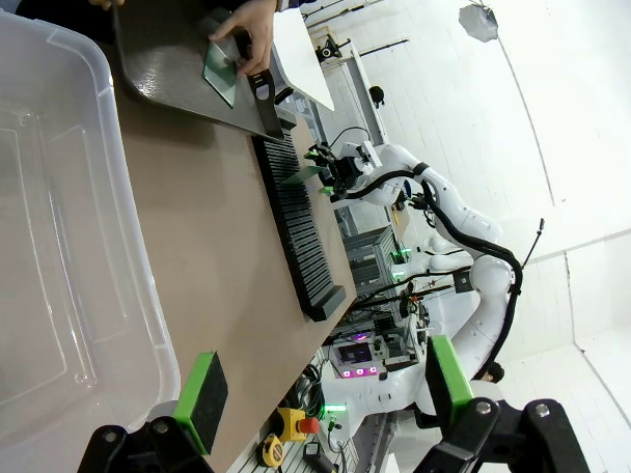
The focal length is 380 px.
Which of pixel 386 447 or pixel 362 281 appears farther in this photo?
pixel 386 447

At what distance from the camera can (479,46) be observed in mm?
3663

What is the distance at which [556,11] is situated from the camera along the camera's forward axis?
3215 mm

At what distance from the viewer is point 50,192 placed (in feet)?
0.986

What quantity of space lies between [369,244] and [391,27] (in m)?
2.757

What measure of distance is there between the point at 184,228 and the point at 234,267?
12.2 centimetres

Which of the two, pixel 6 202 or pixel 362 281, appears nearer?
pixel 6 202

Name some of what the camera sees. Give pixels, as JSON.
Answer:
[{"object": "clear tub", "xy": [43, 251]}]

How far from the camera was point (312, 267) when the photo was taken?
2.768ft

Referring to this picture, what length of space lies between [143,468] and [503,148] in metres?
4.508

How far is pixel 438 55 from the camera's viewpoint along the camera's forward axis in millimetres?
3842

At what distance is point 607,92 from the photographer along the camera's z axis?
3.239 meters

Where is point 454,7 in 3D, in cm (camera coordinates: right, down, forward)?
(161.9, -268.7, 363.3)

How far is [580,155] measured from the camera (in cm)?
355.7

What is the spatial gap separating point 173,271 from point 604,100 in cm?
485.5

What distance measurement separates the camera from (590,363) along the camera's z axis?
3.380 meters

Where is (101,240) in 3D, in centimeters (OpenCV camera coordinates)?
(-18.7, 0.2, 29.2)
